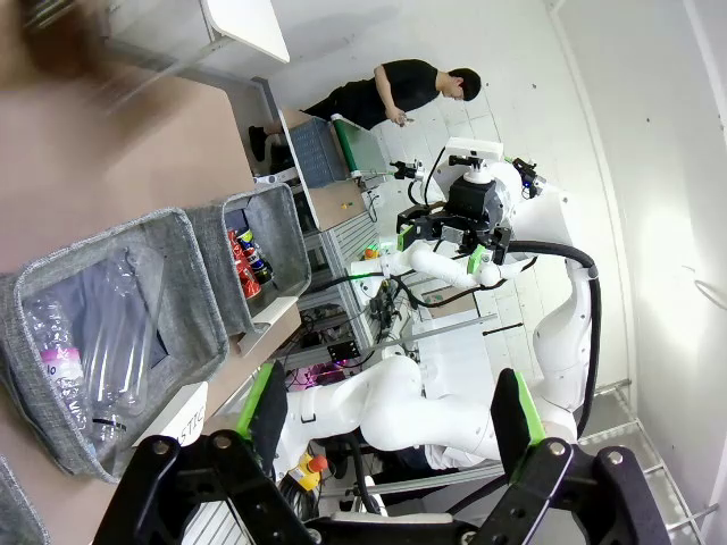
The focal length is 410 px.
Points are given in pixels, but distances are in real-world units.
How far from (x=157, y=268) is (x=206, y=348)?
13.1 cm

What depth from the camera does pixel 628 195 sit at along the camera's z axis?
2552 mm

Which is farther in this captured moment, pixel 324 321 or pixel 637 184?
pixel 637 184

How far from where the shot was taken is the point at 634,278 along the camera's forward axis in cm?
283.3

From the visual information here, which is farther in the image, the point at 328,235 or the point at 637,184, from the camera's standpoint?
the point at 637,184

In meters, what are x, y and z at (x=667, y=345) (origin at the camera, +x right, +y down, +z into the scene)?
(2.222, 0.491, 2.405)

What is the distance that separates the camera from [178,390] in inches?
19.25

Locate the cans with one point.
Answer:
(241,259)

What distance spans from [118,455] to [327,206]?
1.690 m

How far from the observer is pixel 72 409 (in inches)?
12.50

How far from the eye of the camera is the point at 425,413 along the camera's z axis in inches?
29.90

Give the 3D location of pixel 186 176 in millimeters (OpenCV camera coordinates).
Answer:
(-320, -185, 687)

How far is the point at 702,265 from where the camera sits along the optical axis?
5.791ft

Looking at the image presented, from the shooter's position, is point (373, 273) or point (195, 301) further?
point (373, 273)

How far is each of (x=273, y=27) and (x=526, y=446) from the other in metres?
1.636

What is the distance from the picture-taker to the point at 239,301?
61.3cm

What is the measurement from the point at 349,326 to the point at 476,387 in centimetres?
72.8

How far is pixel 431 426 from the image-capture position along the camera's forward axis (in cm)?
75.2
